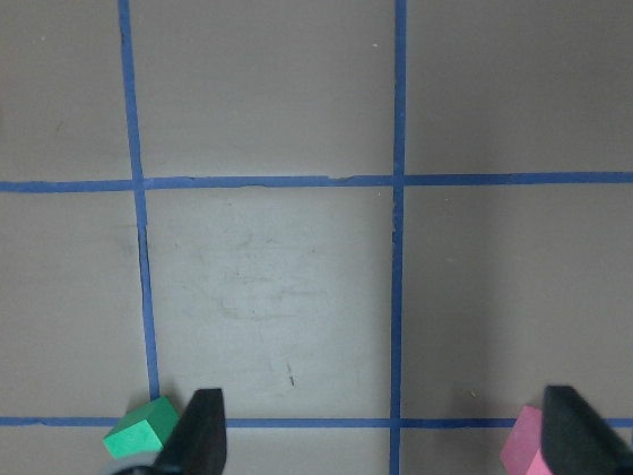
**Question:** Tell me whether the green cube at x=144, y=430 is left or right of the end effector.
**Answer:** Left.

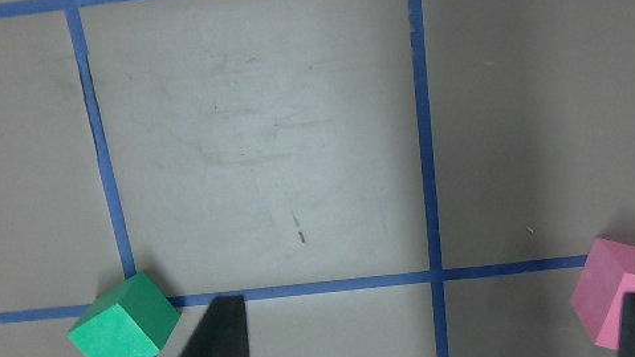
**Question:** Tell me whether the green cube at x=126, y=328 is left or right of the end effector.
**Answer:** Left.

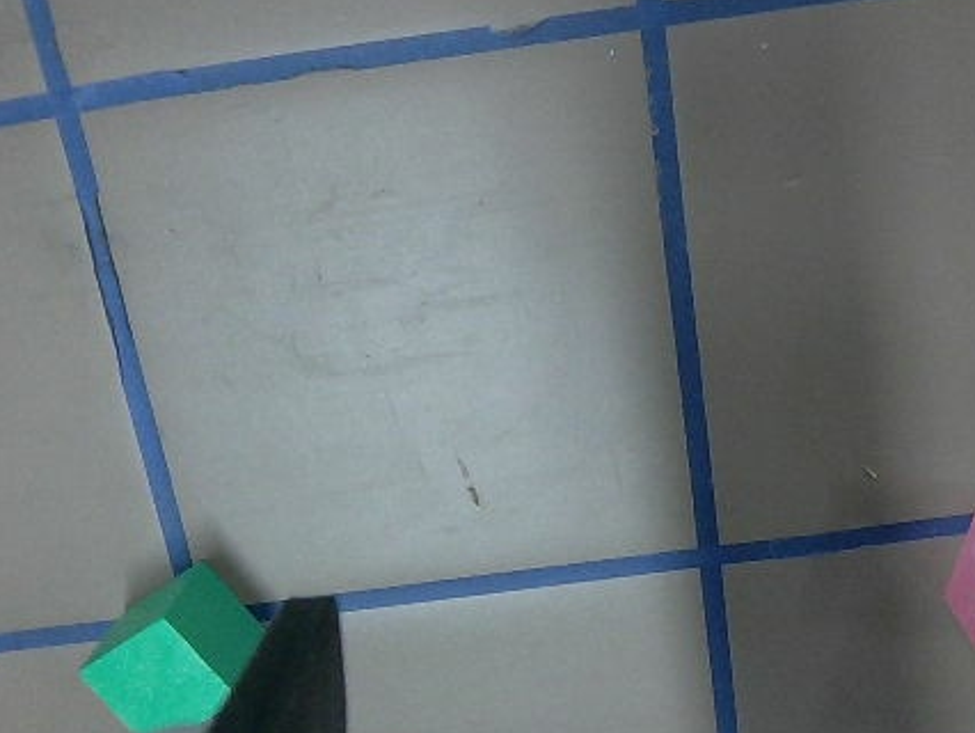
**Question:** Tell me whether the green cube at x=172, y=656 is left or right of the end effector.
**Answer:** Left.

